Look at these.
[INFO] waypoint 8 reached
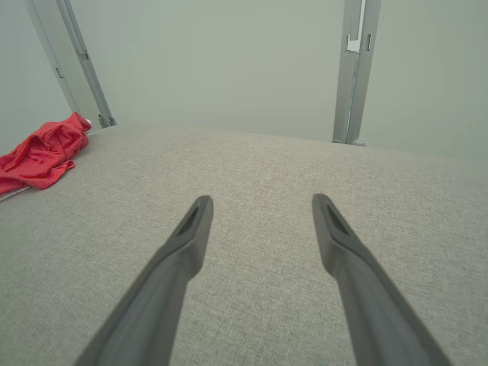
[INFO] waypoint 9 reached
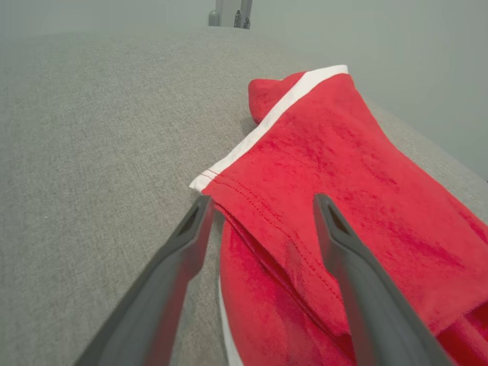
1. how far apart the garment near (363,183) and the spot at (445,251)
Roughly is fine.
The garment near (363,183) and the spot at (445,251) are 5 cm apart.
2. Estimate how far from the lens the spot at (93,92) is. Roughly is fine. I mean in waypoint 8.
The range from the camera to the spot at (93,92) is 107 cm.
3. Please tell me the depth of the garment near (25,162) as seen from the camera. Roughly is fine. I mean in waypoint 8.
The garment near (25,162) sits 42 cm from the camera.
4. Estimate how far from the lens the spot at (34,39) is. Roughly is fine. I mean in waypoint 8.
In camera coordinates, the spot at (34,39) has a depth of 84 cm.
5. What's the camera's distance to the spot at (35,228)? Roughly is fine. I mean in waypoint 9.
The distance from the camera to the spot at (35,228) is 16 cm.
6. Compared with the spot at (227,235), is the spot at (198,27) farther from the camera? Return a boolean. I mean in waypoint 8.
True
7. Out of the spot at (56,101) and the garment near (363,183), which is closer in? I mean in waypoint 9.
Checking the spot at (56,101) against the garment near (363,183), the one with less depth is the garment near (363,183).
